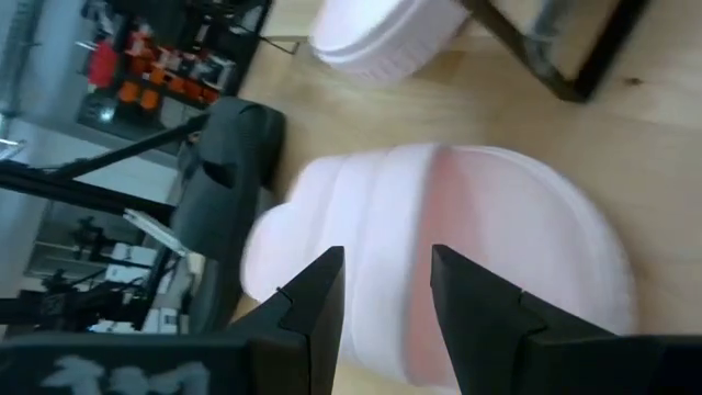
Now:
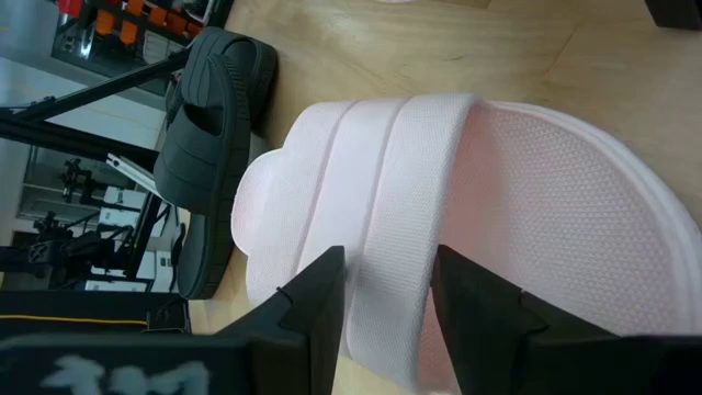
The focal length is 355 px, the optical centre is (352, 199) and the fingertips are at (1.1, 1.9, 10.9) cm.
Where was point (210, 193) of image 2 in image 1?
[223, 240]
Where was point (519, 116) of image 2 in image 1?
[478, 155]
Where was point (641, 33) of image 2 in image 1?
[549, 105]
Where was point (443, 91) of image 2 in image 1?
[420, 142]
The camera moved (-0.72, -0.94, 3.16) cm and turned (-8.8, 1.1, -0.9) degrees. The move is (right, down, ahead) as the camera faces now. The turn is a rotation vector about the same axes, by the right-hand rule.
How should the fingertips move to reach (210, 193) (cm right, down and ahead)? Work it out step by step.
Same point in image 1: (223, 240)
Lens distortion: small
Without the rotation = (223, 240) rotated by (8.8, -1.1, 0.9) degrees = (216, 183)
Shift in y = 183 − 193 = -10 px
Pixels from centre = 183 − 199 = -16 px
Depth = (focal length × move down − pixels from centre × move ahead) ÷ shift = (355 × (-0.94) − (-16) × 3.16) ÷ (-10) = (-333.7 − (-50.56)) ÷ (-10) = -283.14 ÷ (-10) = 28.3 cm
Right of the camera = (x − centre x) × depth ÷ focal length = (210 − 352) × 28.3 ÷ 355 = -11.3 cm
Down from the camera = (y − centre y) × depth ÷ focal length = (193 − 199) × 28.3 ÷ 355 = -0.5 cm
From the fingertips = (right, down, depth) − fingertips = (-11.3, -0.5, 28.3) − (1.1, 1.9, 10.9) = (-12.4, -2.4, 17.4) cm
Between the fingers? no
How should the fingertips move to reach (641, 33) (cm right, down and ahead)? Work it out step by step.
Same point in image 1: (549, 105)
Lens distortion: small
Without the rotation = (549, 105) rotated by (8.8, -1.1, 0.9) degrees = (552, 48)
Shift in x = 552 − 641 = -89 px
Pixels from centre = 552 − 352 = 200 px
Depth = (focal length × move right − pixels from centre × move ahead) ÷ shift = (355 × (-0.72) − 200 × 3.16) ÷ (-89) = (-255.6 − 632) ÷ (-89) = -887.6 ÷ (-89) = 10.0 cm
Right of the camera = (x − centre x) × depth ÷ focal length = (641 − 352) × 10.0 ÷ 355 = 8.1 cm
Down from the camera = (y − centre y) × depth ÷ focal length = (33 − 199) × 10.0 ÷ 355 = -4.7 cm
From the fingertips = (right, down, depth) − fingertips = (8.1, -4.7, 10.0) − (1.1, 1.9, 10.9) = (7.0, -6.6, -0.9) cm
Between the fingers? no
